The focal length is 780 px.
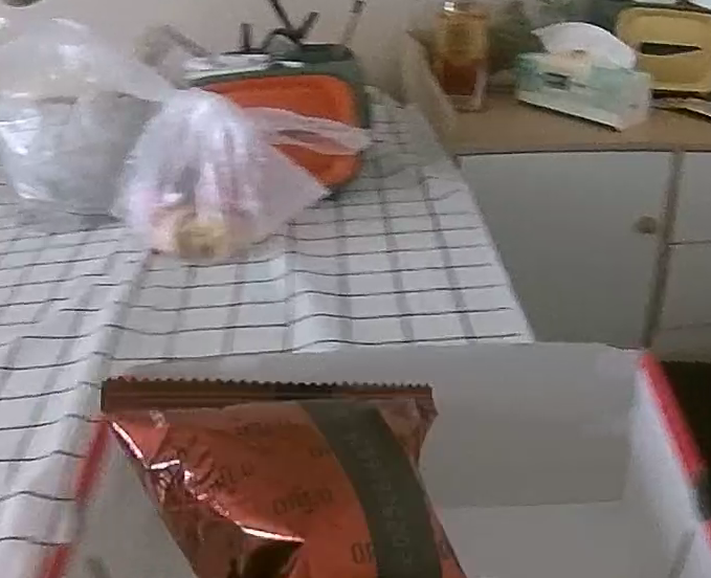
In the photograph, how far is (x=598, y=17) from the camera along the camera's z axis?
1036mm

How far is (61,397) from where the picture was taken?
0.546 metres

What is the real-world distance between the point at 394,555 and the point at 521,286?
0.891m

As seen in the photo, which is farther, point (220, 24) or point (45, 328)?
point (220, 24)

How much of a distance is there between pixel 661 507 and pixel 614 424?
63 mm

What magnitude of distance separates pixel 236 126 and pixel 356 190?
213 mm

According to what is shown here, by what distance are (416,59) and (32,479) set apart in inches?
30.04

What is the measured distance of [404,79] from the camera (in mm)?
1112

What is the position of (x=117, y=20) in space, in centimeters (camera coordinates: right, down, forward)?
(-34.8, -40.9, 108.2)

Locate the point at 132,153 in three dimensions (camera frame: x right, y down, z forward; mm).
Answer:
(-215, -137, 736)

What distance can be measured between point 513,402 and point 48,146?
1.947 ft

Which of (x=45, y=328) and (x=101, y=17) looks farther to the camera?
(x=101, y=17)

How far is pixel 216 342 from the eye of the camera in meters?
0.601

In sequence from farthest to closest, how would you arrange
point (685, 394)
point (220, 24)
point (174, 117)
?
point (220, 24)
point (685, 394)
point (174, 117)

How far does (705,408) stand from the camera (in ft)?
3.183

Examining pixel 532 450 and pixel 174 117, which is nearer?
pixel 532 450

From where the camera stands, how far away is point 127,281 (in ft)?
2.246

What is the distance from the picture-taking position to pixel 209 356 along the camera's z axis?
1.916ft

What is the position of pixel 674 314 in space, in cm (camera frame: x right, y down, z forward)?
(44.2, 2.5, 102.4)

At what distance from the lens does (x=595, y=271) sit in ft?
3.233

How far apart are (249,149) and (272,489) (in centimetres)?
56.5

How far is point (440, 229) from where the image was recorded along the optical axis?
29.48 inches

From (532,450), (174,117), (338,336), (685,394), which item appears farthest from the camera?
(685,394)
